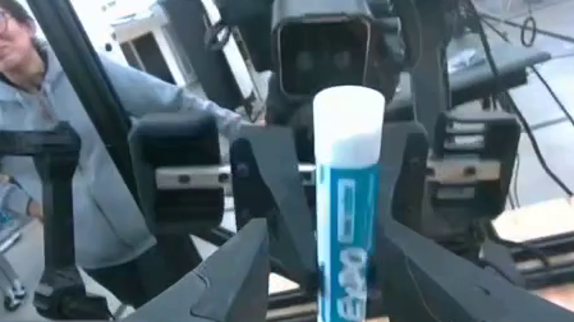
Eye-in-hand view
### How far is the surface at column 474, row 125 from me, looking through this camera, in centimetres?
Close to 20.3 cm.

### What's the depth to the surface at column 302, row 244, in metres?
Around 0.147 m.

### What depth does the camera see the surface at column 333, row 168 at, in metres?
0.116 m or so.

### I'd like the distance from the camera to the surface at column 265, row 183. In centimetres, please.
Close to 17.5 cm.

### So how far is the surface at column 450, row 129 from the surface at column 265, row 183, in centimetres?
About 9.9 cm apart.

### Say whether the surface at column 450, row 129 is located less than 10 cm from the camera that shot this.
No

